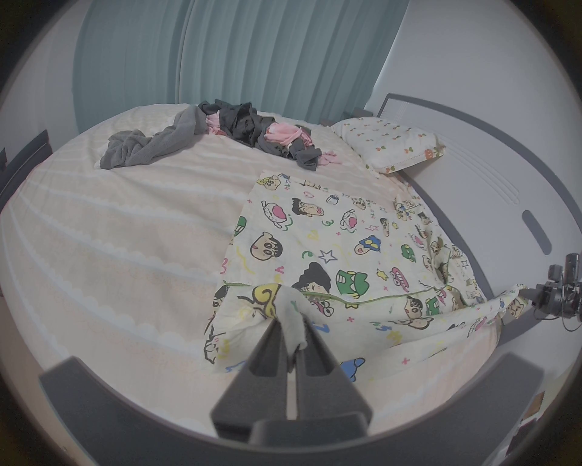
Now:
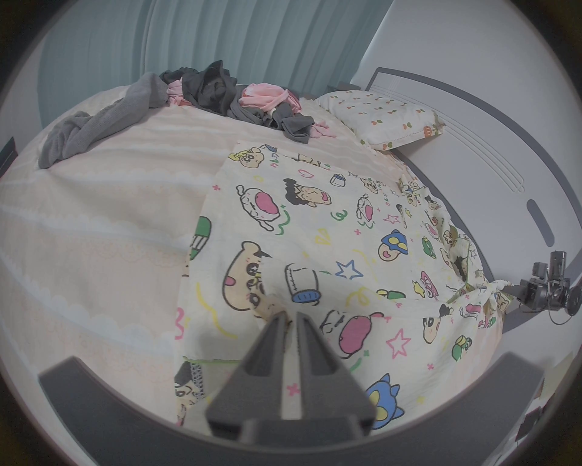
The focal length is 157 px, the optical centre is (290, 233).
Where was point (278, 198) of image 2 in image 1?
[287, 210]
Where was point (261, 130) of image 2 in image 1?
[280, 161]
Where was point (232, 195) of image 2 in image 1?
[259, 206]
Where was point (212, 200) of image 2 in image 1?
[247, 208]
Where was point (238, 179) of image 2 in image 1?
[262, 197]
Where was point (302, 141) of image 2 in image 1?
[311, 169]
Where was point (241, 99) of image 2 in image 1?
[265, 135]
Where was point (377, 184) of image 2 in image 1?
[366, 202]
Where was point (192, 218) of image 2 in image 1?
[235, 217]
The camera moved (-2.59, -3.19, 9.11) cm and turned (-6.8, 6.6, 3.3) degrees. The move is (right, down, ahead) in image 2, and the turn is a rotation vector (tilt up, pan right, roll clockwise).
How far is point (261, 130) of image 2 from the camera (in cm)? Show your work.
Match in image 1: (280, 161)
Lens distortion: too large to triangulate
Depth ~ 27.3 cm
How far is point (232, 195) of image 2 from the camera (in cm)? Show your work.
Match in image 1: (259, 206)
Lens distortion: small
Corrected for the turn = (259, 206) rotated by (6.8, -6.6, -3.3) degrees = (236, 188)
Disparity in y = 188 - 195 = -7 px, too small to triangulate
Depth ~ 14.7 cm
